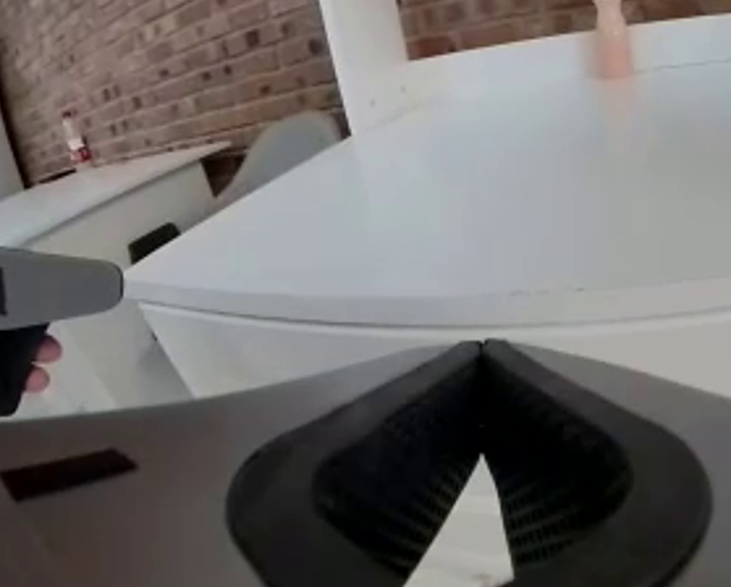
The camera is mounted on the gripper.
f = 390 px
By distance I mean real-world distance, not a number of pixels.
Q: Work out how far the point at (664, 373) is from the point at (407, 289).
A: approx. 11.5 centimetres
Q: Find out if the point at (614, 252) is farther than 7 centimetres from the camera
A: yes
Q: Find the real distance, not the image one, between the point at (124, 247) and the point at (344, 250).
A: approx. 77.3 centimetres
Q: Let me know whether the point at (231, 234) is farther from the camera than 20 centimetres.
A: yes
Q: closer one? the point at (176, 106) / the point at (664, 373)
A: the point at (664, 373)
